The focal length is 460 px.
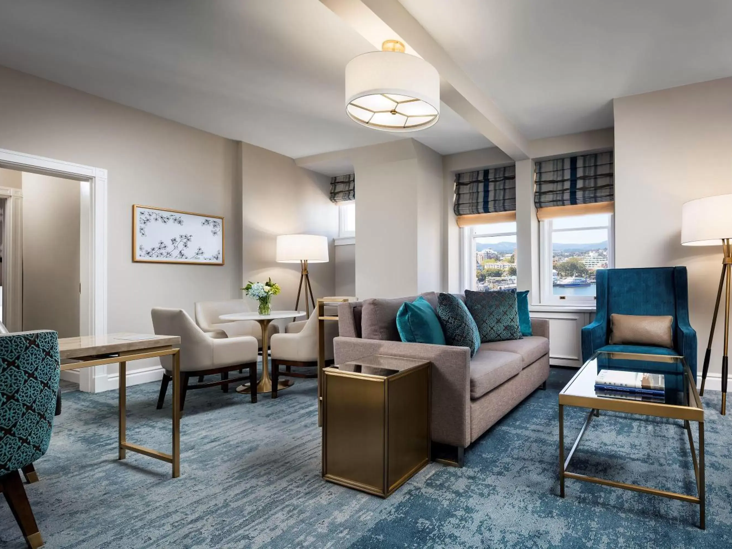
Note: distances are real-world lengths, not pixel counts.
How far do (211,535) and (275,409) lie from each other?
1.70 meters

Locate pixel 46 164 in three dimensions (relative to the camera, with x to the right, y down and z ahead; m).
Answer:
(-2.55, -0.88, 3.62)

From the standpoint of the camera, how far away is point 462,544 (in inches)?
63.5

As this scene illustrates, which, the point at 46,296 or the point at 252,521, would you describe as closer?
the point at 252,521

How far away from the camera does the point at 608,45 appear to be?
10.6ft

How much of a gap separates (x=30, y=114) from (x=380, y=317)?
10.6 feet

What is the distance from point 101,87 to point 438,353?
3.53m

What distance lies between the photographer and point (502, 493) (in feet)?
6.57

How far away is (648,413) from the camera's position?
190cm

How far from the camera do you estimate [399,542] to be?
63.9 inches

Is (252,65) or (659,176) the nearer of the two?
(252,65)

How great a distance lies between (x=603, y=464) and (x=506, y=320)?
4.93ft

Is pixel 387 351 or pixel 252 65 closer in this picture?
pixel 387 351

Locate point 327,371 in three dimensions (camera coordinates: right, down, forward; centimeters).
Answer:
(-18, 45, 212)

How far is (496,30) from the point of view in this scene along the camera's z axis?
3023 millimetres

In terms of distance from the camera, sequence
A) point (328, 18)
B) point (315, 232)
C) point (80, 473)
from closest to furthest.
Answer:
point (80, 473) < point (328, 18) < point (315, 232)

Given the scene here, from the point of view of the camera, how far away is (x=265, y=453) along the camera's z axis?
2465 mm

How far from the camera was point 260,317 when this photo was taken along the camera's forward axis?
388cm

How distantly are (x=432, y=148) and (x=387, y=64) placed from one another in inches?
132

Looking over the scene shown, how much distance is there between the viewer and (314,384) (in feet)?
13.7

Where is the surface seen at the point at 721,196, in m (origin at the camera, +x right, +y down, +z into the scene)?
(2.44, -0.54, 3.25)

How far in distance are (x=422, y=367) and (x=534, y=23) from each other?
2.29 meters

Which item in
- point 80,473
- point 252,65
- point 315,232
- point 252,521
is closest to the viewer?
point 252,521
